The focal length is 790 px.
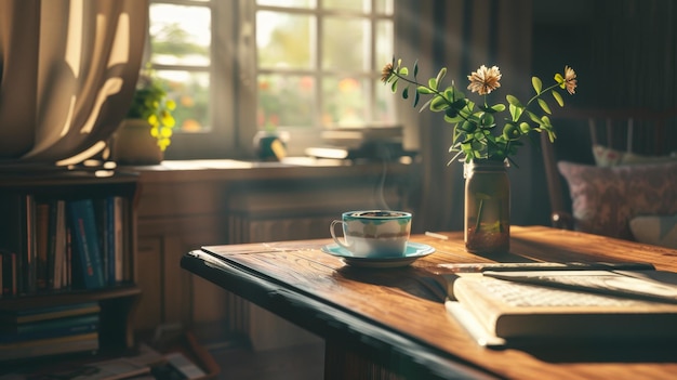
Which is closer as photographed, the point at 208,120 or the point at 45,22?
the point at 45,22

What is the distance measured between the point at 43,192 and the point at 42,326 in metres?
0.41

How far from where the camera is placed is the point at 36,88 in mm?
2371

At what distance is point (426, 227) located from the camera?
320 centimetres

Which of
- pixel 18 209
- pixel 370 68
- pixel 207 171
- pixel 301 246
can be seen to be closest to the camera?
pixel 301 246

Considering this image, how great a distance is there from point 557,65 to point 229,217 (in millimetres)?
1710

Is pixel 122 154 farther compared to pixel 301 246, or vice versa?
pixel 122 154

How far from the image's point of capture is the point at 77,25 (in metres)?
2.47

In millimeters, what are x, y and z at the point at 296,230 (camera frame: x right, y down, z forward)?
(-152, 146, 2883)

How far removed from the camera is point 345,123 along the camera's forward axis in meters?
3.30

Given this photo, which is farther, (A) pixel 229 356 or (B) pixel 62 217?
(A) pixel 229 356

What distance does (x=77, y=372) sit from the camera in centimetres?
220

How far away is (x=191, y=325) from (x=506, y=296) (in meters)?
2.01

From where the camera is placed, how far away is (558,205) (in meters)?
2.70

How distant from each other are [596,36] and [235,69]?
1.66m

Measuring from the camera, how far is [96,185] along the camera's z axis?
97.3 inches

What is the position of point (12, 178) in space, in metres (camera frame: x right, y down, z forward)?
(-0.90, -0.03, 2.18)

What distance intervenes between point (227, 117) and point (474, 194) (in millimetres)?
1727

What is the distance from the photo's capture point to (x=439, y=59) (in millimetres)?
3195

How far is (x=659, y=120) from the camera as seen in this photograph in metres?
2.88

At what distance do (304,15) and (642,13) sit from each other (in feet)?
4.75

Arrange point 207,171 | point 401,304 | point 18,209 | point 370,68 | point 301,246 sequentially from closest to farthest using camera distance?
point 401,304 < point 301,246 < point 18,209 < point 207,171 < point 370,68

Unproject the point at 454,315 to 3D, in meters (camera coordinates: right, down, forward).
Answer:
(0.14, 0.15, 0.98)
